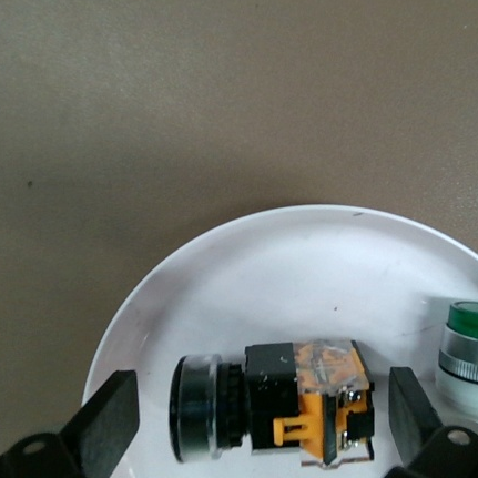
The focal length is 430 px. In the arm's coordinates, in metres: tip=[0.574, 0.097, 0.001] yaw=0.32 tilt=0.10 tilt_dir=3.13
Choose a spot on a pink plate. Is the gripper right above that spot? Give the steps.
Pink plate: at (301, 267)
Going straight down, the gripper lands at: (265, 379)
Error right in the image ≈ 0.014 m
Error up in the image ≈ 0.042 m
Image right, in the arm's axes = (cos(yaw), sin(yaw)) = (cos(0.32), sin(0.32)) = (0.949, 0.315)
Image up, in the arm's axes = (-sin(yaw), cos(yaw)) = (-0.315, 0.949)
Move = error right · image right + error up · image up = 0.014 · (0.949, 0.315) + 0.042 · (-0.315, 0.949) = (0.000, 0.044) m
Target = tip + move = (0.574, 0.097) + (0.000, 0.044) = (0.574, 0.141) m
Length of the move = √(0.000² + 0.044²) = 0.044 m
Lined up (within 0.02 m)? 0.044 ≥ 0.02, so no
